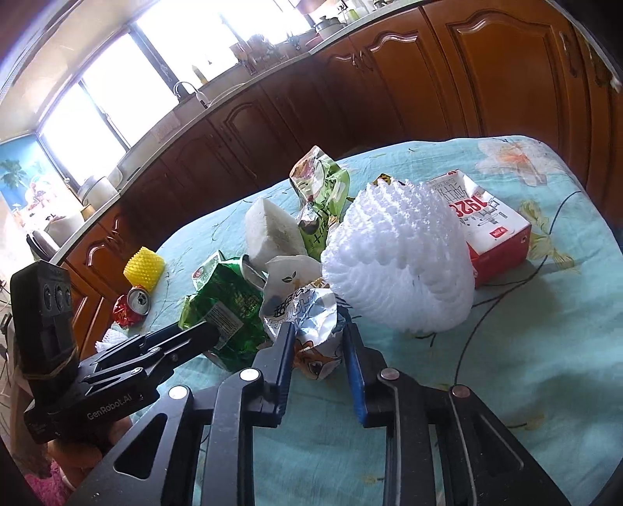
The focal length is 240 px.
Q1. Where along the depth axis is the red-and-white carton, counting from the camera in cm? Number only. Not visible? Then just say 'none'.
A1. 11.1

Q2. Using depth, how far is the spot at pixel [427, 138] from the spot at pixel [426, 113] in cm? Number only.
A2. 12.7

Q3. Where in the image do you see a crumpled white snack wrapper, and how far from the camera (in cm)? Not visible? Then just say 'none'.
A3. [304, 308], 11.6 cm

